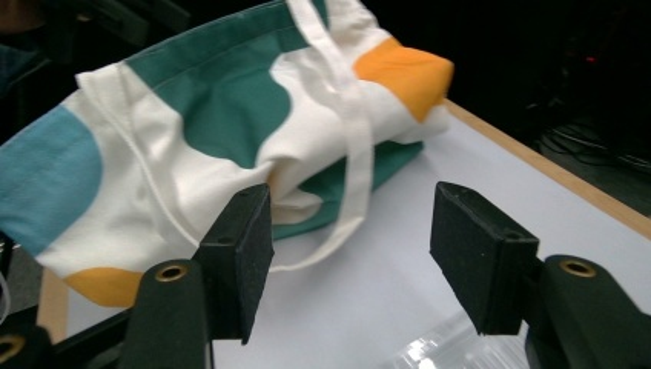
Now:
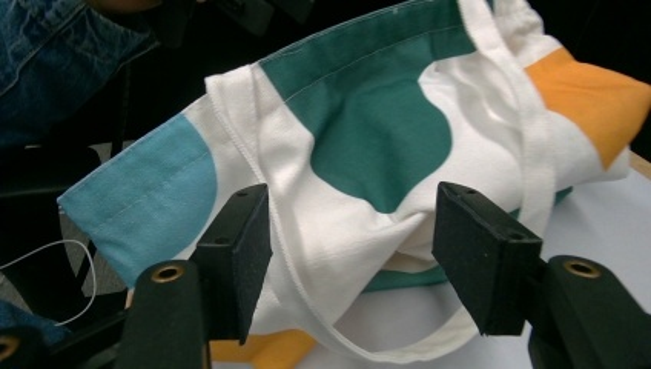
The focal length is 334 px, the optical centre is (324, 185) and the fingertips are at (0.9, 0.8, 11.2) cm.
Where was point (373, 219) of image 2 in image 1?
[236, 171]
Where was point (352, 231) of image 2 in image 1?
[218, 180]
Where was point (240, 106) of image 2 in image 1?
[111, 95]
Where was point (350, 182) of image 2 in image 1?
[219, 149]
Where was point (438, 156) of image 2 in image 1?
[279, 119]
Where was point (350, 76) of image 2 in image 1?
[212, 69]
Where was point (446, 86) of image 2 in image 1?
[292, 71]
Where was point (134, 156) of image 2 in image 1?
[22, 142]
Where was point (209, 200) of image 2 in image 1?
[96, 172]
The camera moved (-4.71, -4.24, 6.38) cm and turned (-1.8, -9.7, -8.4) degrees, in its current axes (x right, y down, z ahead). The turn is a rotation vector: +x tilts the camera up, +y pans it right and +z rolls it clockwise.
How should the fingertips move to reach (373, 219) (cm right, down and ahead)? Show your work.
Same point in image 1: (236, 171)
Lens distortion: small
Without the rotation = (236, 171) rotated by (1.8, 9.7, 8.4) degrees = (298, 153)
Disparity in x = 298 - 373 = -75 px
Pixels from centre = 298 - 324 = -26 px
Depth = (focal length · move right - pixels from centre · move ahead) / disparity = (334 · (-4.71) - (-26) · 6.38) / (-75) = (-1573.14 - (-165.88)) / (-75) = -1407.26 / (-75) = 18.8 cm
Right of the camera = (x - centre x) · depth / focal length = (373 - 324) · 18.8 / 334 = 2.8 cm
Down from the camera = (y - centre y) · depth / focal length = (219 - 185) · 18.8 / 334 = 1.9 cm
From the fingertips = (right, down, depth) - fingertips = (2.8, 1.9, 18.8) - (0.9, 0.8, 11.2) = (1.9, 1.1, 7.6) cm
Between the fingers? no
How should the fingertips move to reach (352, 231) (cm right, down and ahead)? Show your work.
Same point in image 1: (218, 180)
Lens distortion: small
Without the rotation = (218, 180) rotated by (1.8, 9.7, 8.4) degrees = (280, 159)
Disparity in x = 280 - 352 = -72 px
Pixels from centre = 280 - 324 = -44 px
Depth = (focal length · move right - pixels from centre · move ahead) / disparity = (334 · (-4.71) - (-44) · 6.38) / (-72) = (-1573.14 - (-280.72)) / (-72) = -1292.42 / (-72) = 18.0 cm
Right of the camera = (x - centre x) · depth / focal length = (352 - 324) · 18.0 / 334 = 1.5 cm
Down from the camera = (y - centre y) · depth / focal length = (231 - 185) · 18.0 / 334 = 2.5 cm
From the fingertips = (right, down, depth) - fingertips = (1.5, 2.5, 18.0) - (0.9, 0.8, 11.2) = (0.6, 1.7, 6.8) cm
Between the fingers? no
